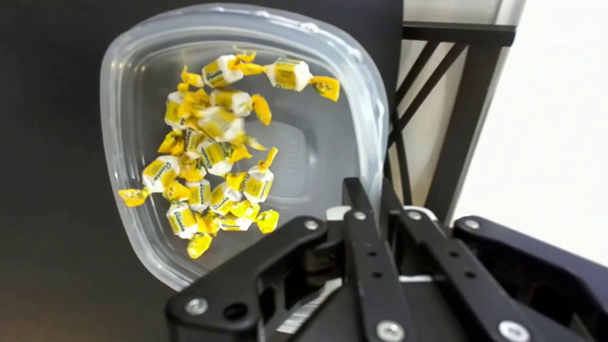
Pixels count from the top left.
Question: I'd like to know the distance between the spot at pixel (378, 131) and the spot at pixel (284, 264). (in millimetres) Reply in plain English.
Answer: Going straight from the spot at pixel (378, 131) to the spot at pixel (284, 264) covers 80 mm.

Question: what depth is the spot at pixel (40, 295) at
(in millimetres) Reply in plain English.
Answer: From the lens, the spot at pixel (40, 295) is about 296 mm away.

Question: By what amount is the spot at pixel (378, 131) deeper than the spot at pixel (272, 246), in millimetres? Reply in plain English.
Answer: Measured from the camera, the spot at pixel (378, 131) sits behind the spot at pixel (272, 246) by 50 mm.

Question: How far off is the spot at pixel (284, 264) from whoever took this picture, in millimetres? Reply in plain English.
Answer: In camera coordinates, the spot at pixel (284, 264) has a depth of 105 mm.

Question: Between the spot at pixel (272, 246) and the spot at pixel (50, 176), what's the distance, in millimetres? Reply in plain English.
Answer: The segment joining the spot at pixel (272, 246) and the spot at pixel (50, 176) has a length of 242 mm.

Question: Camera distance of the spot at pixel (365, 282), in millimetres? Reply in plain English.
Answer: In camera coordinates, the spot at pixel (365, 282) has a depth of 86 mm.

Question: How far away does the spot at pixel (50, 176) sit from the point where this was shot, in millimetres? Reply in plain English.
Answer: The range from the camera to the spot at pixel (50, 176) is 265 mm.

